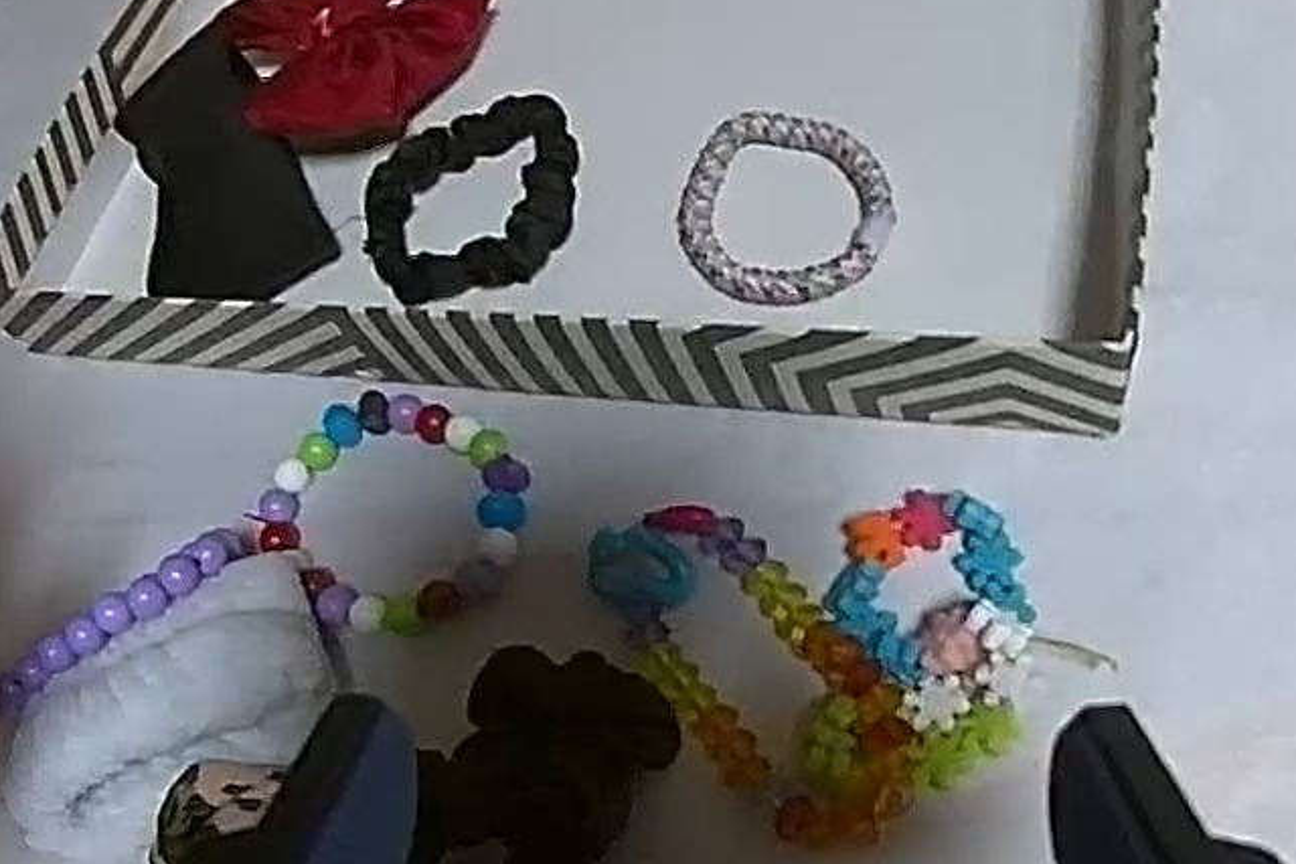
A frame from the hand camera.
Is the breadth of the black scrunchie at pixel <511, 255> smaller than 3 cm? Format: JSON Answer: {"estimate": false}
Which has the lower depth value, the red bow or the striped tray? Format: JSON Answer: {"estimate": "striped tray"}
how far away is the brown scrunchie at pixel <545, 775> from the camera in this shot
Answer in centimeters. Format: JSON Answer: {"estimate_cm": 22.6}
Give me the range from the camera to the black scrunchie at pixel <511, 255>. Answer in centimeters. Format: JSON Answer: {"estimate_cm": 30.6}
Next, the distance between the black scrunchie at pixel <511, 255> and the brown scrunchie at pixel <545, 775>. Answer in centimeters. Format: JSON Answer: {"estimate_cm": 13.5}
